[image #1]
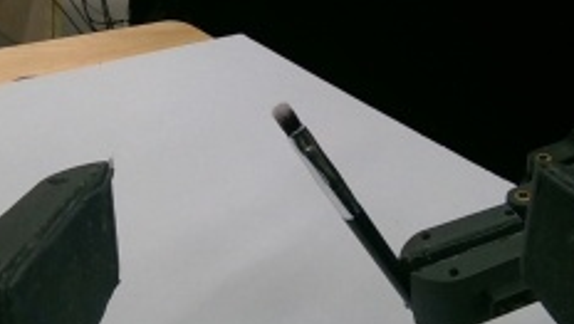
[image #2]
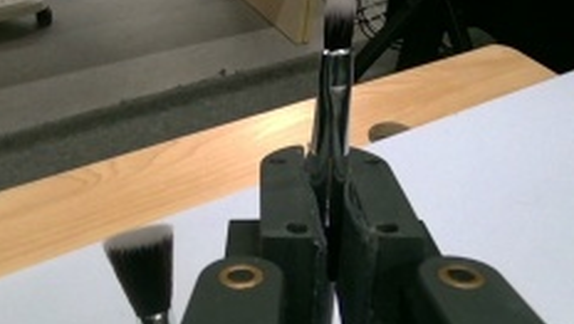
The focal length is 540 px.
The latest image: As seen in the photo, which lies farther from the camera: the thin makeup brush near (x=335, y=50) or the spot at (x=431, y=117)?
spot at (x=431, y=117)

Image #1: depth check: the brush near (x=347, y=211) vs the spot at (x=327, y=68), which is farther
spot at (x=327, y=68)

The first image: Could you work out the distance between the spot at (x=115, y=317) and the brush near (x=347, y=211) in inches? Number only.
7.2

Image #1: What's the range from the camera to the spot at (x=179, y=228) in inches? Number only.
13.4

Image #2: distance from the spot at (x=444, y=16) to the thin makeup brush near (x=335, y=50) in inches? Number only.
61.5

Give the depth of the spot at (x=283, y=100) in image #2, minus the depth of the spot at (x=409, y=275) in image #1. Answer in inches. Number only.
55.0

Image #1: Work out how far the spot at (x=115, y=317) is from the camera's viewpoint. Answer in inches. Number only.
10.8

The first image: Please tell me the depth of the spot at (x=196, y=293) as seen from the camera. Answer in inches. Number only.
11.9

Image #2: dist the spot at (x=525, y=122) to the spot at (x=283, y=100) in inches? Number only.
43.2

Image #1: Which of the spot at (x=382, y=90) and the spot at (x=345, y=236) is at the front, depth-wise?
spot at (x=345, y=236)

